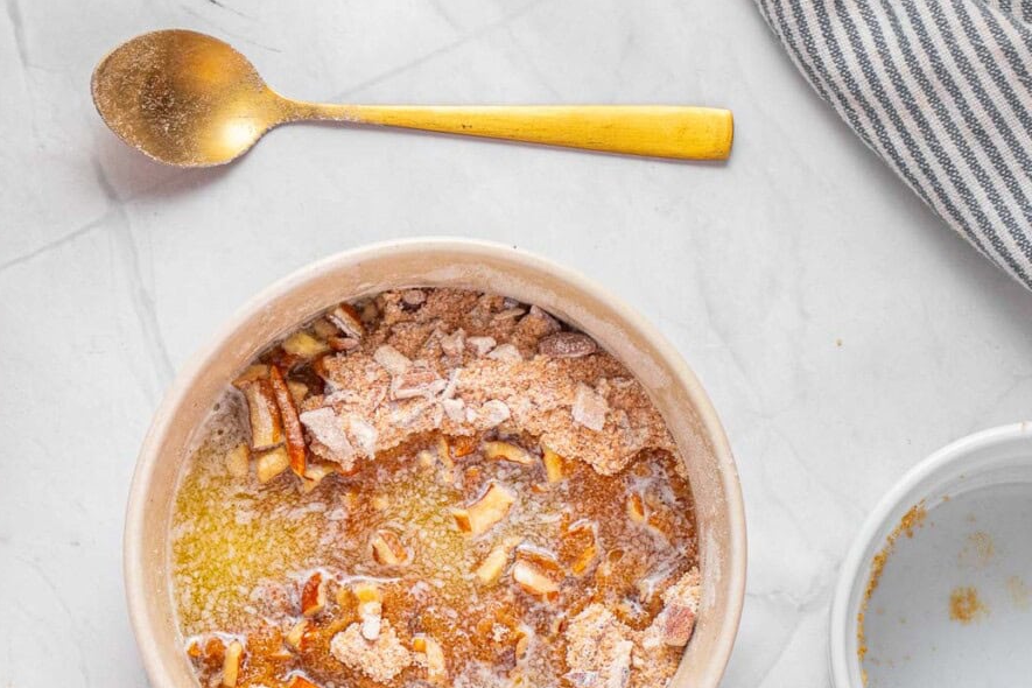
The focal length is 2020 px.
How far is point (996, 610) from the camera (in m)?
0.446
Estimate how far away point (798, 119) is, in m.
0.451
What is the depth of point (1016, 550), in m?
0.446
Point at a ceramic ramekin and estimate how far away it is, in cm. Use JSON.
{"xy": [564, 306], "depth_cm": 41.4}
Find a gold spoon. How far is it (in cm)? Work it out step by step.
Location: (239, 107)
Opposite edges: (91, 93), (731, 137)
Span in pixels = sqrt((731 - 91)^2 + (137 - 93)^2) = 642 px
Actual span: about 14.1 cm
Depth = focal length * actual span / span in pixels = 2020 * 14.1 / 642 = 44.4 cm
